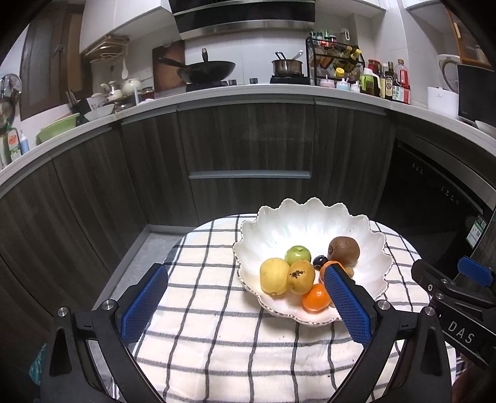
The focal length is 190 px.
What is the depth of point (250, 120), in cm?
73.4
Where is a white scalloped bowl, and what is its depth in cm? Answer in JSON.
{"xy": [310, 223], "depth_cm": 41.5}
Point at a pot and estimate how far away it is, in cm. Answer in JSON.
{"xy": [287, 67], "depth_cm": 75.4}
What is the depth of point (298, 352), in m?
0.21
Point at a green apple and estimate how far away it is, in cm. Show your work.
Pixel: (298, 254)
Opposite edges: (284, 257), (310, 252)
Span in pixels = sqrt((310 - 284)^2 + (257 - 252)^2) = 26 px
Actual span: about 4.6 cm
Distance from the camera = focal length * actual span / span in pixels = 190 * 4.6 / 26 = 33.6 cm
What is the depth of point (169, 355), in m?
0.21
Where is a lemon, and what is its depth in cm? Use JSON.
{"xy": [274, 276], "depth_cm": 27.6}
